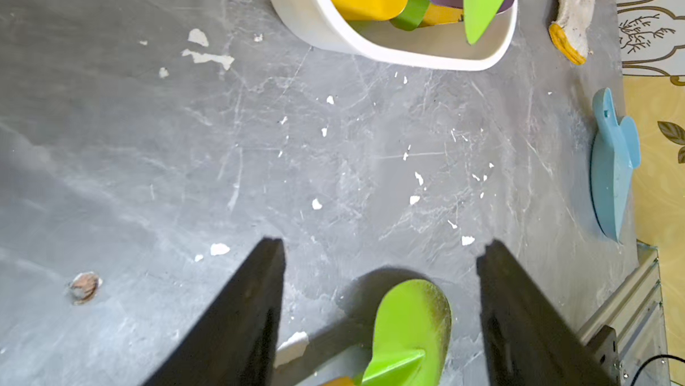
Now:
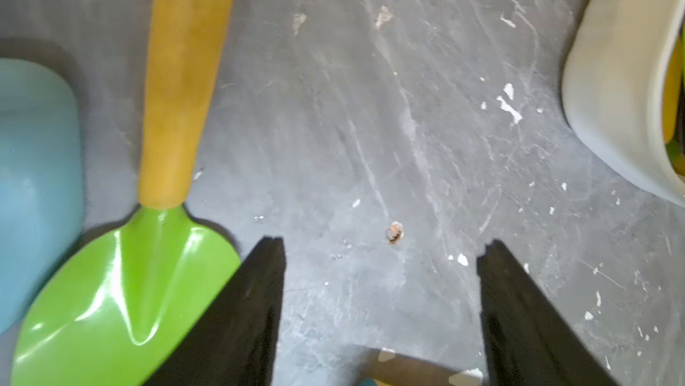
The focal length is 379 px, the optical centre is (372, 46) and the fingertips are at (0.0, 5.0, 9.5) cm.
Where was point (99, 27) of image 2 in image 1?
out of view
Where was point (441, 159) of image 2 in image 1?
[121, 165]
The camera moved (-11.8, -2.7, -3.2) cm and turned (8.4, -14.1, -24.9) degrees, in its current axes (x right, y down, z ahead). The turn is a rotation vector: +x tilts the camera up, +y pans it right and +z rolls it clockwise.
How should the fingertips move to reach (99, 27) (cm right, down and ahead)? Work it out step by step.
In image 1: out of view, so can't triangulate
Depth by eye ≈ 13.8 cm
Right of the camera = (x - centre x) × depth / focal length = (99 - 372) × 13.8 / 379 = -9.9 cm
Down from the camera = (y - centre y) × depth / focal length = (27 - 46) × 13.8 / 379 = -0.7 cm
Offset = (right, down, depth) - fingertips = (-9.9, -0.7, 13.8) - (0.0, 5.0, 9.5) = (-9.9, -5.7, 4.3) cm
Between the fingers? no
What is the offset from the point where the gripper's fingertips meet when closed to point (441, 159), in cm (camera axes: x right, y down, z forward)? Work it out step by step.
In image 1: (121, 165)
Lens distortion: small
With the camera's turn undone = (121, 165) rotated by (-8.4, 14.1, 24.9) degrees = (196, 118)
Shift in x = 196 - 441 = -245 px
Pixels from centre = 196 - 372 = -176 px
Depth = (focal length × move right - pixels from centre × move ahead) / shift = (379 × (-11.8) - (-176) × (-3.2)) / (-245) = (-4472.2 - 563.2) / (-245) = -5035.4 / (-245) = 20.6 cm
Right of the camera ≈ 3.7 cm
Down from the camera ≈ 5.7 cm
Offset = (right, down, depth) - fingertips = (3.7, 5.7, 20.6) - (0.0, 5.0, 9.5) = (3.7, 0.7, 11.1) cm
Between the fingers? no
